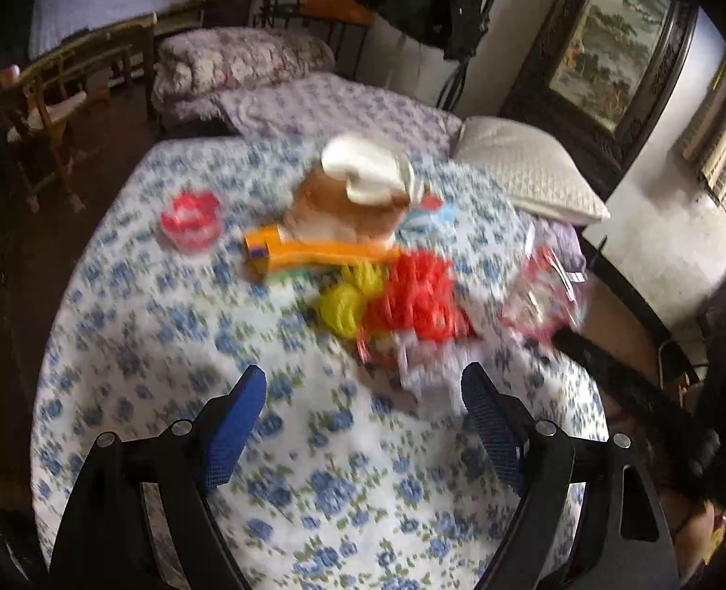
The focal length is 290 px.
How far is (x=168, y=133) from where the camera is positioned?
1152mm

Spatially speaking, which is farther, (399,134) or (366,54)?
(366,54)

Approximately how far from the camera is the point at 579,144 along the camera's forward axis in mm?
830

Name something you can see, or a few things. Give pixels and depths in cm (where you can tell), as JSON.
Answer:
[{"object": "red net", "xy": [421, 296]}, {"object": "blue-flowered bedspread", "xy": [173, 329], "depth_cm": 16.7}, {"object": "orange strip", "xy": [316, 253], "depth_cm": 18.1}, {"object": "wooden chair", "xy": [54, 105]}]

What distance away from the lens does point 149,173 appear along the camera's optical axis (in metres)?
0.243

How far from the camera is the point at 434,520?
13.4cm

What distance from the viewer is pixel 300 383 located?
0.555 feet

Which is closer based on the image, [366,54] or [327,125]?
[327,125]

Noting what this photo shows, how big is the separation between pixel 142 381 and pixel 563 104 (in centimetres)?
140.4

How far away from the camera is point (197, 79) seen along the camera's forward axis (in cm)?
72.0

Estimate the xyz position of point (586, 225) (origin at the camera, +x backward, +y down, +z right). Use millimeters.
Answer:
(-488, -150, 485)

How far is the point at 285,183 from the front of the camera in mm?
274

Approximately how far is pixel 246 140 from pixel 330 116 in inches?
26.25

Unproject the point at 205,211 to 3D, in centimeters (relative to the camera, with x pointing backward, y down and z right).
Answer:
(-19.4, -6.3, -12.0)

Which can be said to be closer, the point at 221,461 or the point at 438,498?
the point at 221,461

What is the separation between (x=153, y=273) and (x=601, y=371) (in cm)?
30.7

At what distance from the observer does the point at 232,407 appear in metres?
0.084

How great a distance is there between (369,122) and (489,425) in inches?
39.23
